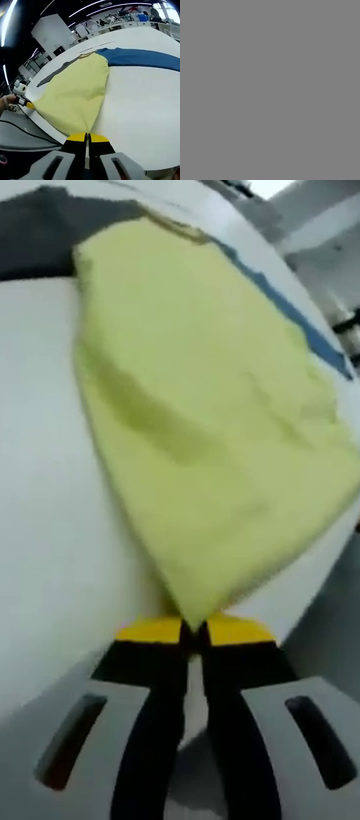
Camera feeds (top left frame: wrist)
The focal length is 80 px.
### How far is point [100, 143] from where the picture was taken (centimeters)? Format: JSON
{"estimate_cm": 7.5}

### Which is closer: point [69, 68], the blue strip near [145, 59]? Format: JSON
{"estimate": "blue strip near [145, 59]"}

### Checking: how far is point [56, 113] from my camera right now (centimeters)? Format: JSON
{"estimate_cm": 18.1}

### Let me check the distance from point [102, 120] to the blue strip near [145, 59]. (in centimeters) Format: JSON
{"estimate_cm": 21.8}

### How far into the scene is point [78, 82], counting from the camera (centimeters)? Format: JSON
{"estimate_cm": 24.1}

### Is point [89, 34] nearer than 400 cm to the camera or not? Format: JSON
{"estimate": true}

